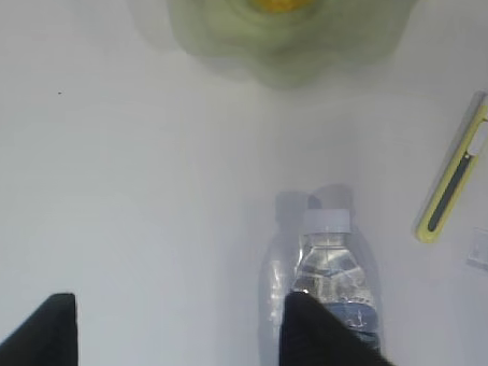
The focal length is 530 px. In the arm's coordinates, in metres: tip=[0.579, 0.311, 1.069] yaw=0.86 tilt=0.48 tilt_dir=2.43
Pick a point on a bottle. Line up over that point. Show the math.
Bottle: at (330, 263)
Spot straight below the gripper: (174, 280)
Error right in the image ≈ 0.110 m
Error up in the image ≈ 0.015 m
Image right, in the arm's axes = (cos(yaw), sin(yaw)) = (cos(0.86), sin(0.86)) = (0.652, 0.758)
Image up, in the arm's axes = (-sin(yaw), cos(yaw)) = (-0.758, 0.652)
Move = error right × image right + error up × image up = 0.110 × (0.652, 0.758) + 0.015 × (-0.758, 0.652) = (0.060, 0.093) m
New position = tip + move = (0.579, 0.311) + (0.060, 0.093) = (0.639, 0.404) m
Length of the move = √(0.060² + 0.093²) = 0.111 m
Lined up to begin with (within 0.02 m)? 0.111 ≥ 0.02, so no
